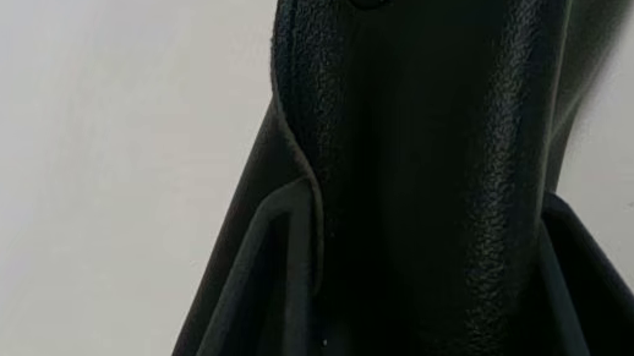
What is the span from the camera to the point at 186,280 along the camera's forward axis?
151 millimetres

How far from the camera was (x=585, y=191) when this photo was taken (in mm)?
152

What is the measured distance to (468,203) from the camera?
0.096 meters

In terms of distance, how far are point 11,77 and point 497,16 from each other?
111 millimetres

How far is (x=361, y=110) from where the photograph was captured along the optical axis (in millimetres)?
104

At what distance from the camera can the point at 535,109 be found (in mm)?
97

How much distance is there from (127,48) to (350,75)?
0.078 metres

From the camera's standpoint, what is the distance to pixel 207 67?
16.6cm

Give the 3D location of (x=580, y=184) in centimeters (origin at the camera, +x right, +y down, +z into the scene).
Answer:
(5.2, 0.1, 15.2)

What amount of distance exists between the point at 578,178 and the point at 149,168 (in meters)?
0.085

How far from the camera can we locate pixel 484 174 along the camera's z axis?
9.6 centimetres

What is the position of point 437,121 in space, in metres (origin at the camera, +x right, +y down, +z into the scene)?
(0.015, -0.007, 0.099)

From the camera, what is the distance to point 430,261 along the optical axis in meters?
0.098

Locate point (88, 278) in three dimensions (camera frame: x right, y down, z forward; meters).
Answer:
(-0.044, 0.020, 0.153)

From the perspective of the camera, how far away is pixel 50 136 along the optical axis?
6.45 inches

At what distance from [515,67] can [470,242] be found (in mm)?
22
